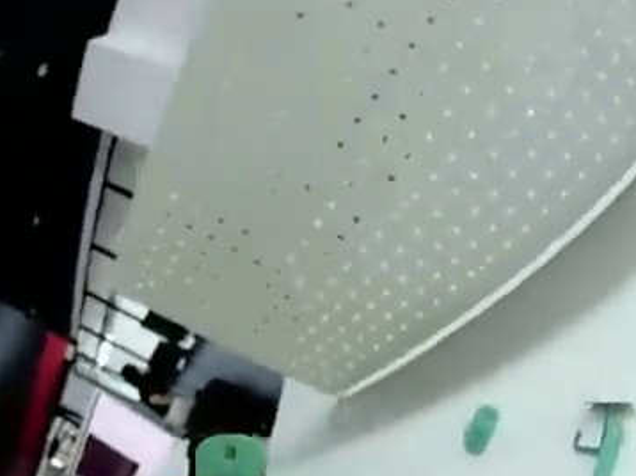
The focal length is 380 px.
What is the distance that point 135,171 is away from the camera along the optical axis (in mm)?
3649

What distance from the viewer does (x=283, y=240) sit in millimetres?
366

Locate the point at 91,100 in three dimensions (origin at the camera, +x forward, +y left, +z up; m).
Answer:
(2.484, 1.702, 1.197)

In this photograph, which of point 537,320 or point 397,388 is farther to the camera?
point 397,388

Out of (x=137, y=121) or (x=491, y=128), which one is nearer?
(x=491, y=128)

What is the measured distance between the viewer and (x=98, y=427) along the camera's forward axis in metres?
0.697

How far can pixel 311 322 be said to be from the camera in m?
0.434

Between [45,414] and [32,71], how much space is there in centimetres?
244.6

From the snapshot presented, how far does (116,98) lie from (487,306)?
2934 mm

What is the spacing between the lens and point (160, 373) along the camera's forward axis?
2754 millimetres

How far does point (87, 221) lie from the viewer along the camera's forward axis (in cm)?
374.8

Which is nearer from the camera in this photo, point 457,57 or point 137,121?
point 457,57

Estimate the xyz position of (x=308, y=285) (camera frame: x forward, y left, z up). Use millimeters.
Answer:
(398, 10, -50)

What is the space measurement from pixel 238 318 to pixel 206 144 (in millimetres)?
226

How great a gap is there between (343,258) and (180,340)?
9.062ft

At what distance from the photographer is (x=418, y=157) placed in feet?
0.983

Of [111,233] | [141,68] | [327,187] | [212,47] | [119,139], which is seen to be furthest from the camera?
[111,233]

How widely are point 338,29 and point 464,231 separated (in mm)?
203

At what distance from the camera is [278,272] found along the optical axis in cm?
39.2

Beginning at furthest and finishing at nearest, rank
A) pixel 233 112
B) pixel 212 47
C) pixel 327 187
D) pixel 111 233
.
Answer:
pixel 111 233
pixel 327 187
pixel 233 112
pixel 212 47

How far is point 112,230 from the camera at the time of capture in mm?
4104

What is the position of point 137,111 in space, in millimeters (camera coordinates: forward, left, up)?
(2540, 1301, 1031)

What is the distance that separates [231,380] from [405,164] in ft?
8.314
